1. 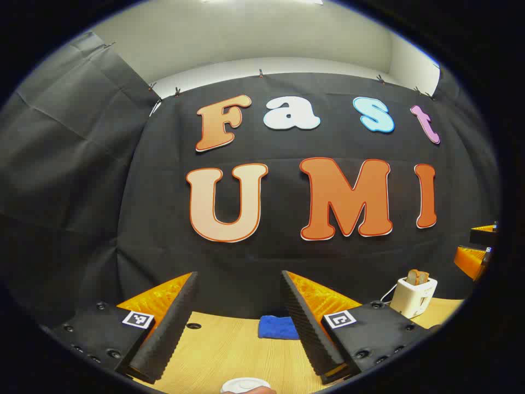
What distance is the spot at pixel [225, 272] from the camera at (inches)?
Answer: 22.9 in
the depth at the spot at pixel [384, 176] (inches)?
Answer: 21.9 in
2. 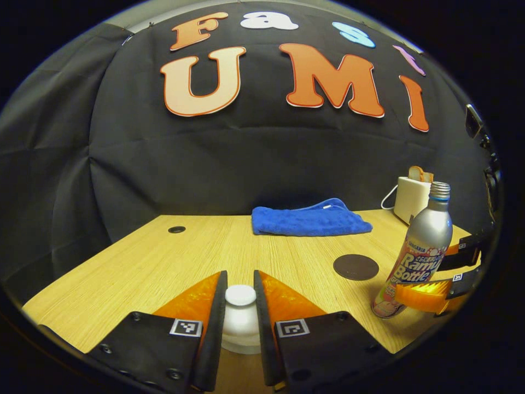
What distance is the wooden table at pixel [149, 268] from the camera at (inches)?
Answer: 10.6 in
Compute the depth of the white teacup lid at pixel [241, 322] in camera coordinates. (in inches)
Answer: 3.1 in
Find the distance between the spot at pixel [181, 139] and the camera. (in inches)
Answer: 20.2 in
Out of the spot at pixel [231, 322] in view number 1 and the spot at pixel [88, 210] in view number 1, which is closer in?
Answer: the spot at pixel [88, 210] in view number 1
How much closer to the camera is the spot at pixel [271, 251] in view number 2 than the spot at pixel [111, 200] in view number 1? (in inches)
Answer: 5.9 in
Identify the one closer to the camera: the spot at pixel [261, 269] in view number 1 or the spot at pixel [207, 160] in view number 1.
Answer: the spot at pixel [261, 269] in view number 1
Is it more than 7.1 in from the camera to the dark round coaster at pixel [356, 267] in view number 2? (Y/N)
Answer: Y
